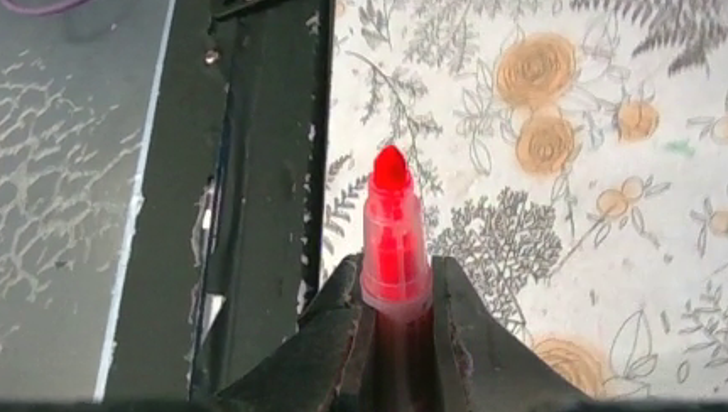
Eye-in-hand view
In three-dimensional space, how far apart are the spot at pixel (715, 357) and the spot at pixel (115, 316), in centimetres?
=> About 30 cm.
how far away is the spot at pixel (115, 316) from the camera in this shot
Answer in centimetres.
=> 41 cm.
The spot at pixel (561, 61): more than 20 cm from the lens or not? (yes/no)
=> yes
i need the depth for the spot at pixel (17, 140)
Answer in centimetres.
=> Its depth is about 54 cm.
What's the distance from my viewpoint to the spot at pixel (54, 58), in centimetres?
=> It's about 56 cm away.
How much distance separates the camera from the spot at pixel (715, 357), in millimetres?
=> Close to 247 mm.
